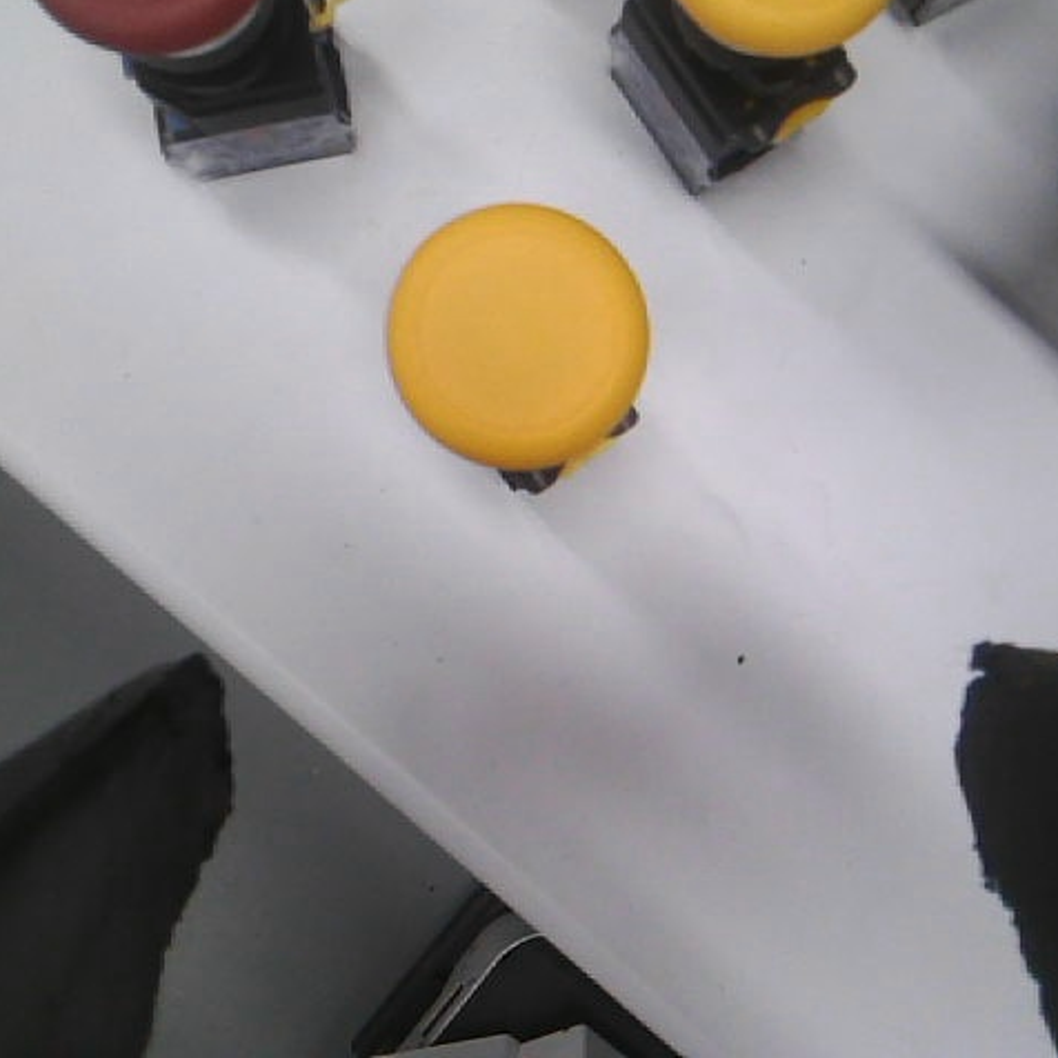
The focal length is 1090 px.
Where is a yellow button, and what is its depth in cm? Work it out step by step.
Position in the image: (516, 325)
Endpoints: (517, 205), (517, 470)
Size in the image = 470 - 205 = 265 px
Actual size: about 3.8 cm
Distance = focal length * actual size / size in the image = 1090 * 3.8 / 265 = 15.6 cm
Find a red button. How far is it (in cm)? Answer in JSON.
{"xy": [181, 25], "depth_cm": 15.6}
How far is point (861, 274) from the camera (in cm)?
23.5
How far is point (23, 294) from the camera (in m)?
0.224
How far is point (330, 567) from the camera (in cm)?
22.6
